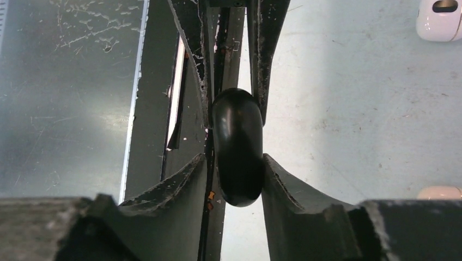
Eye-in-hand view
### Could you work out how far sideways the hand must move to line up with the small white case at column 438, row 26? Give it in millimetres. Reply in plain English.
197mm right to line up with the small white case at column 438, row 26.

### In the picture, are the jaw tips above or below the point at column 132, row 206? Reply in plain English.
The jaw tips appear above the point at column 132, row 206 in the picture.

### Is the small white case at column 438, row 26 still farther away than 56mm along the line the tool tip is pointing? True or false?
True.

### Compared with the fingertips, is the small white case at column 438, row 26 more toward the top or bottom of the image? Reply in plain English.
The small white case at column 438, row 26 is nearer the top of the image than the fingertips.

